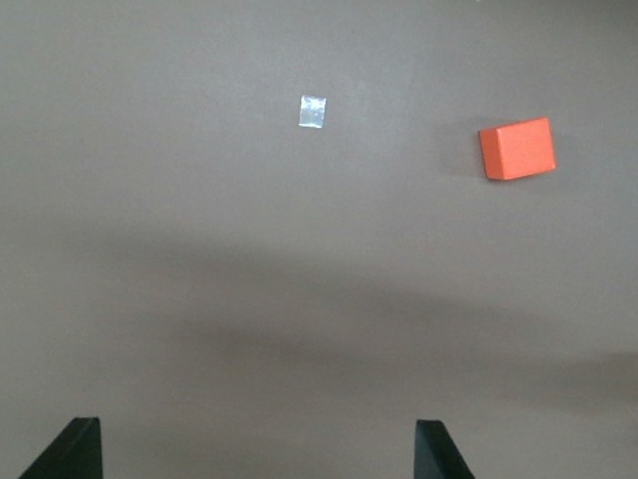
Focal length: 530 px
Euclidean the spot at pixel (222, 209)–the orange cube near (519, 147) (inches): 11.5
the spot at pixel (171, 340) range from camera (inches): 22.0
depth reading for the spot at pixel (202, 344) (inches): 22.1
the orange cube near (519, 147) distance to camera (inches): 19.6
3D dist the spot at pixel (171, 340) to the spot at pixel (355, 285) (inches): 8.0
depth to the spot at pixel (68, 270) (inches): 21.4
